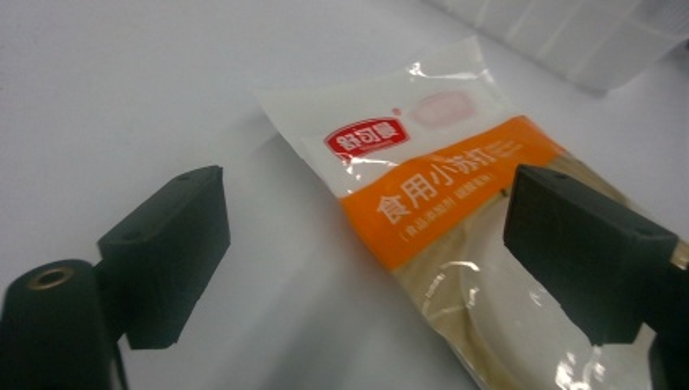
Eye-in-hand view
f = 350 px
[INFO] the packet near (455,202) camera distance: 15.2cm
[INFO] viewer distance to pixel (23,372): 4.6cm
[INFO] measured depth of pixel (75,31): 18.5cm
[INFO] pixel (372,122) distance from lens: 18.2cm
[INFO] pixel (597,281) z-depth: 7.2cm
